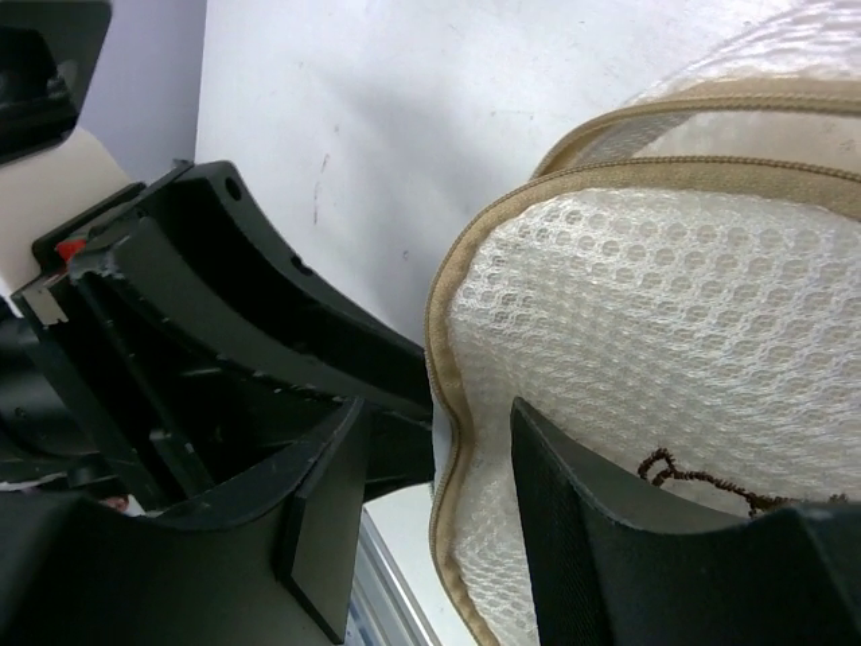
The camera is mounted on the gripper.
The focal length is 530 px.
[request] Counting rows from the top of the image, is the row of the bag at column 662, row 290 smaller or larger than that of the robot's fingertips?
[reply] Smaller
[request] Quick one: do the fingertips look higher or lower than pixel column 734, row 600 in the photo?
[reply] Higher
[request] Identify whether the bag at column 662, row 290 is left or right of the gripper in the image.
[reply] Right
